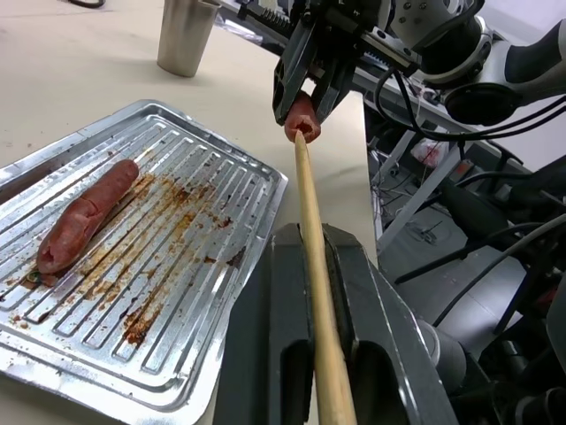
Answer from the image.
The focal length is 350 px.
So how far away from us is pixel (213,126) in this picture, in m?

0.368 meters

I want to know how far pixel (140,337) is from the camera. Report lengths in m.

0.165 meters

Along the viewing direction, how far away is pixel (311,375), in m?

0.060 meters

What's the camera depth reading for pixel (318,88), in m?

0.206 meters

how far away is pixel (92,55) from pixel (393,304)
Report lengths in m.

0.432 meters

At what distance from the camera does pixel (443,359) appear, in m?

0.377 meters

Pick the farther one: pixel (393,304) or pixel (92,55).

Pixel (92,55)

